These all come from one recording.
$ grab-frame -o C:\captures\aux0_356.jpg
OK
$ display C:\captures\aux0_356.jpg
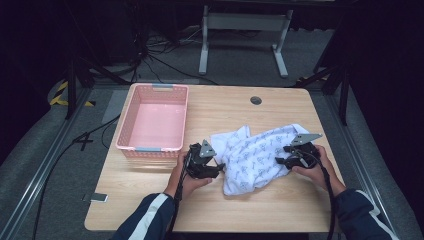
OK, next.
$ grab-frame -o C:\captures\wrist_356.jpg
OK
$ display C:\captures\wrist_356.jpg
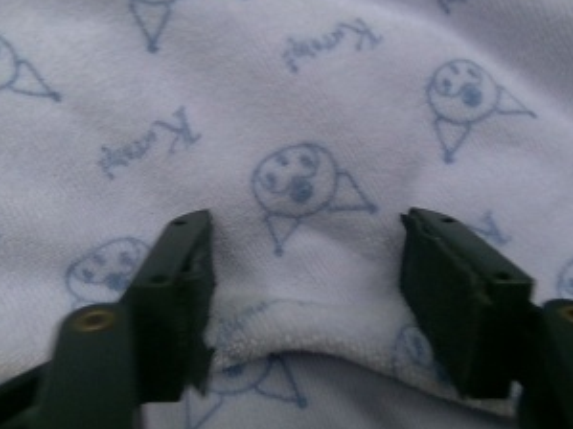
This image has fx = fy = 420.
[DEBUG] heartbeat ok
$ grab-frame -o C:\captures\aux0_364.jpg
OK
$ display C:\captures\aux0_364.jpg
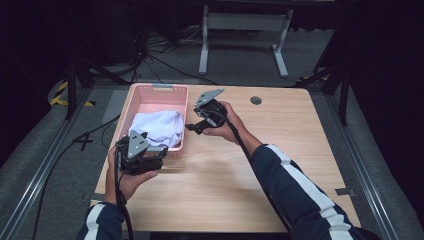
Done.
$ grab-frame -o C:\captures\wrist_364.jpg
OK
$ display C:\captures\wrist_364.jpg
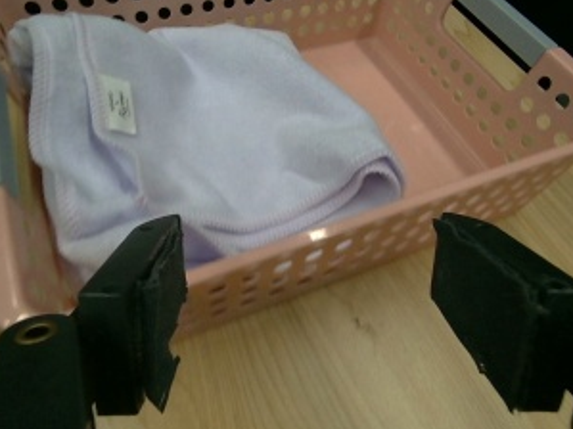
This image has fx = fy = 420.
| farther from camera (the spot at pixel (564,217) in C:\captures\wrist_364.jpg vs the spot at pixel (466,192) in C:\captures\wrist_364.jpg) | The spot at pixel (564,217) in C:\captures\wrist_364.jpg. |
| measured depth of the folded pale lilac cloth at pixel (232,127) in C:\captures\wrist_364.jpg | 10 in. |
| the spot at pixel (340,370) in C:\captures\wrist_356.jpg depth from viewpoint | 4 in. |
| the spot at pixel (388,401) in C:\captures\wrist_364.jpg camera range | 8 in. |
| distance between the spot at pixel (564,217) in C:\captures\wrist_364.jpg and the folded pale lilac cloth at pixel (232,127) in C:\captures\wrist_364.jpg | 9 in. |
